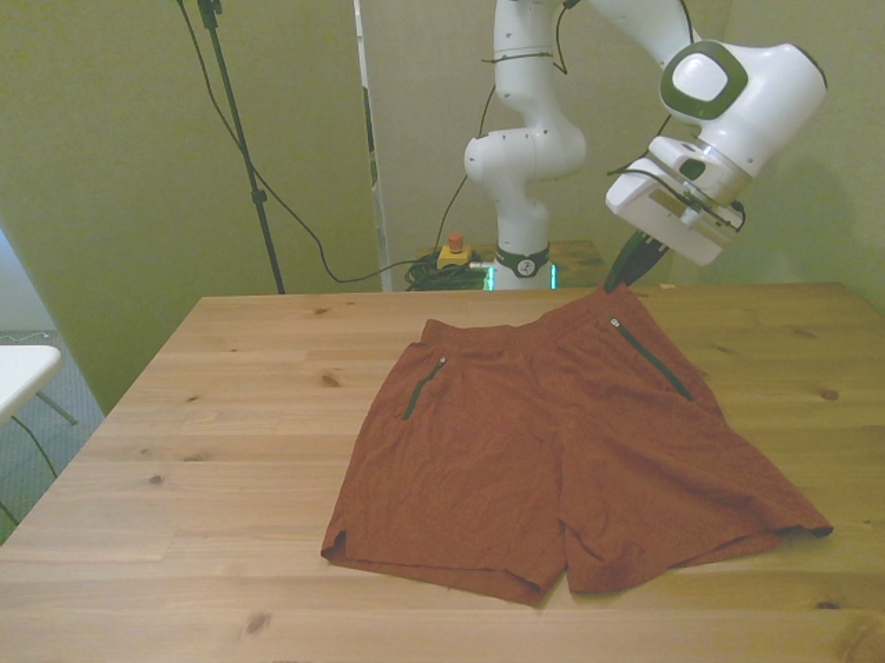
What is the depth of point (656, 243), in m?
0.74
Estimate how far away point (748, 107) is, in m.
0.62
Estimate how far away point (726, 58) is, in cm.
63.4
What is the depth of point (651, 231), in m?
0.71
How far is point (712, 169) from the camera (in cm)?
64.5
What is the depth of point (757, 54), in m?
0.63
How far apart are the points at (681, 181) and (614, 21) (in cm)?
30.2
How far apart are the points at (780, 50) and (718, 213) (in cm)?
19.2
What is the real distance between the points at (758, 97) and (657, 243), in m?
0.20
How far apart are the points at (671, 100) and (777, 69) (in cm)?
11.5
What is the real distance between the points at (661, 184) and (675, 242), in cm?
9.9
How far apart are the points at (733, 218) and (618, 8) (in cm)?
33.8
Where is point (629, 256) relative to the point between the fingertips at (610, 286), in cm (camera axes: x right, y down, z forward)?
1.5, -3.9, -3.9
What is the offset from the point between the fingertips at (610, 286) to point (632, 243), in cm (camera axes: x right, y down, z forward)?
1.8, -5.6, -4.0
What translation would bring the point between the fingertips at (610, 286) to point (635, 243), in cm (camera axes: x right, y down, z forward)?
2.0, -5.5, -4.5
